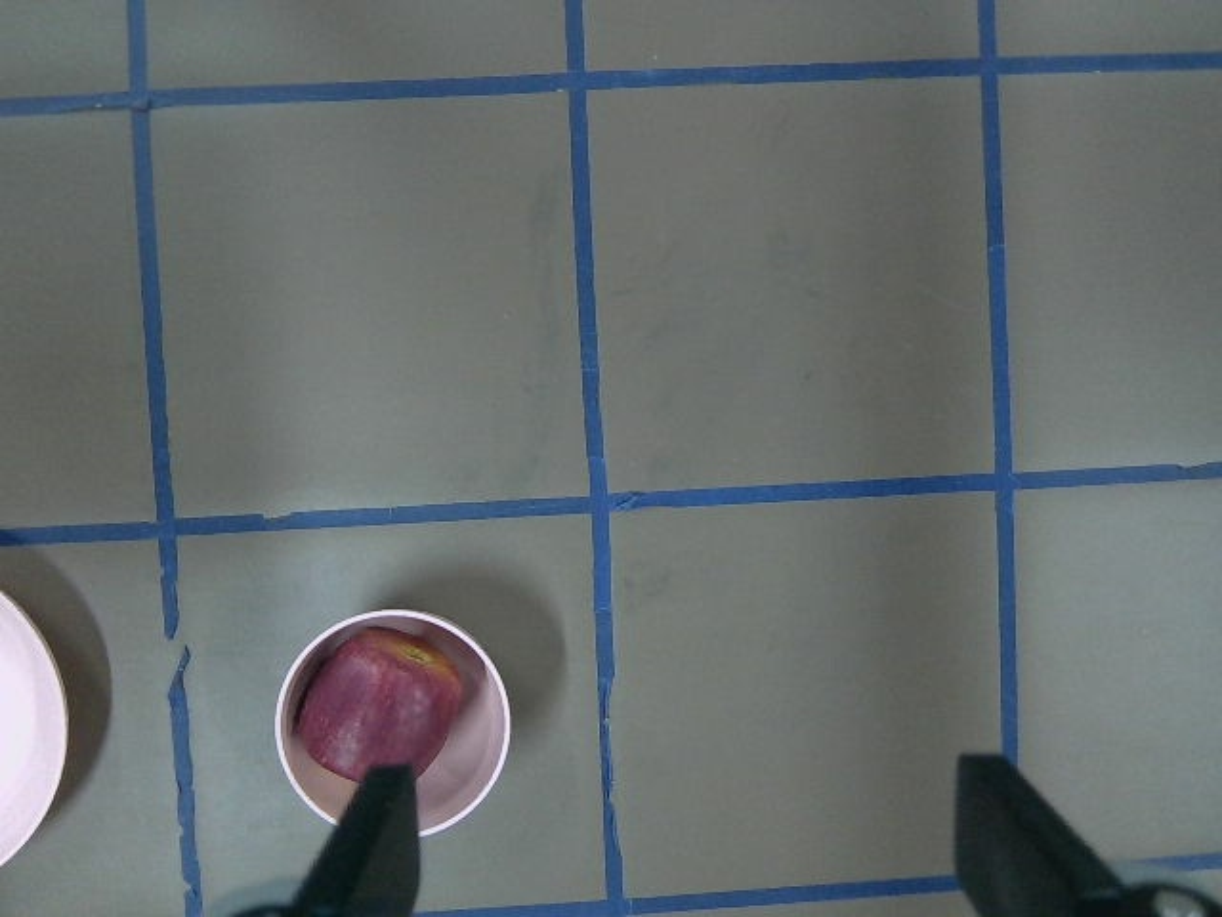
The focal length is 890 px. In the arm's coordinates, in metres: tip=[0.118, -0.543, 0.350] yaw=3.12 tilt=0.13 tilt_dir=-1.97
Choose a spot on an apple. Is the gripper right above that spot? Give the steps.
Apple: pixel (379, 705)
Going straight down, the gripper lands at: (614, 572)
Gap right in the picture ≈ -0.127 m
Gap up in the picture ≈ -0.062 m
Picture right, in the arm's axes = (cos(yaw), sin(yaw)) = (cos(3.12), sin(3.12)) = (-1.000, 0.022)
Picture up, in the arm's axes = (-sin(yaw), cos(yaw)) = (-0.022, -1.000)
Move = gap right × picture right + gap up × picture up = -0.127 × (-1.000, 0.022) + (-0.062) × (-0.022, -1.000) = (0.128, 0.059) m
New position = tip + move = (0.118, -0.543) + (0.128, 0.059) = (0.246, -0.484) m
Length of the move = √(0.128² + 0.059²) = 0.141 m
Lined up (within 0.02 m)? 0.141 ≥ 0.02, so no
